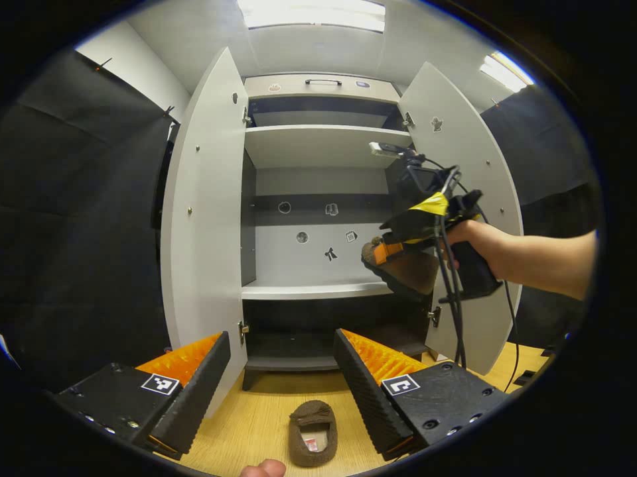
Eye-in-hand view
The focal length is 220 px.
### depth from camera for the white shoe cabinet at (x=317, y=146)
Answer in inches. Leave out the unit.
21.6

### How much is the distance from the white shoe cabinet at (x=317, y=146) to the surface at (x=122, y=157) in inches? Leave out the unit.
30.2

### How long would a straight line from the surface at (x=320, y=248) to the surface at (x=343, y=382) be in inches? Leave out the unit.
18.4

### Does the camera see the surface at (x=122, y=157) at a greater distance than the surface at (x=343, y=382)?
Yes.

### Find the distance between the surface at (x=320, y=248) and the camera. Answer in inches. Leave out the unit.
27.3

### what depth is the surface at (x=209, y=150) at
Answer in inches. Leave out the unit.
9.7

